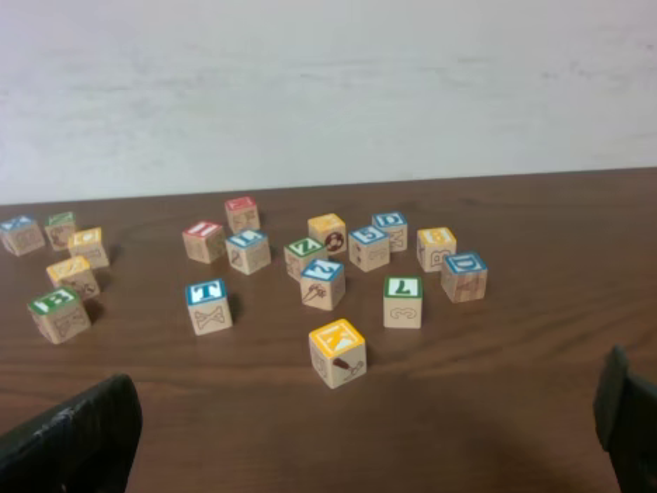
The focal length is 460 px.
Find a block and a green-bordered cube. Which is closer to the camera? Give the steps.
Block: at (334, 342), depth ≈ 31.1 cm
Green-bordered cube: at (403, 288), depth ≈ 35.9 cm
Comparison: 31.1 < 35.9
Answer: block
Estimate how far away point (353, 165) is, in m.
0.613
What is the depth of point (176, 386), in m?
0.321
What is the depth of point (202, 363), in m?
0.341
